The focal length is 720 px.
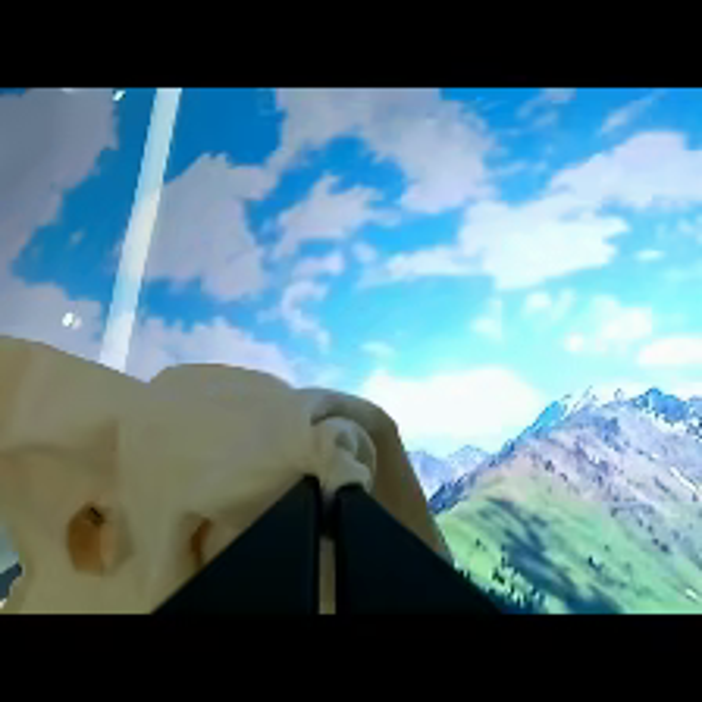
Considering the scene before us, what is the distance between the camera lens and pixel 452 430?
49.2 centimetres

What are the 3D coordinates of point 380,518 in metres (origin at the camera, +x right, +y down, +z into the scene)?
(0.014, 0.024, 0.137)

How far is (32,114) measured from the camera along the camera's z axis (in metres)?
0.903

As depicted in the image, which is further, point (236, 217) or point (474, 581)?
point (236, 217)

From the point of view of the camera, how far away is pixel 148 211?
0.731 metres

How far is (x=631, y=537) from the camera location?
0.416 metres

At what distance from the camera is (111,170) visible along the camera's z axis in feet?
2.572

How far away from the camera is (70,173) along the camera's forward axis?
81.9cm

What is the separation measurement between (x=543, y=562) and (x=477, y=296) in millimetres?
193

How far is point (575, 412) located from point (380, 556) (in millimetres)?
372

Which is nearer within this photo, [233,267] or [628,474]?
[628,474]

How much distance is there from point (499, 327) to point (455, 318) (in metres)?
0.034

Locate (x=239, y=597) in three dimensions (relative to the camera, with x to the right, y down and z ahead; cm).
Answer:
(-1.0, 3.0, 10.5)

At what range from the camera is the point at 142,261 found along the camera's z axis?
70.9 cm

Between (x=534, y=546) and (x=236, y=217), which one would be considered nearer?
(x=534, y=546)

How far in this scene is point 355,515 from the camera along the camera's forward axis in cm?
13.9

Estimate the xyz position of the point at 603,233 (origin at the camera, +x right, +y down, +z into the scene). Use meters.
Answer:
(0.202, -0.107, 0.489)

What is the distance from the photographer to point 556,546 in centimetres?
43.3

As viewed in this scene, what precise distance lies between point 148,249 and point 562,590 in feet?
1.624

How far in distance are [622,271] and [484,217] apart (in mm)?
111

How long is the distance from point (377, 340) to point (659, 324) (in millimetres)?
193
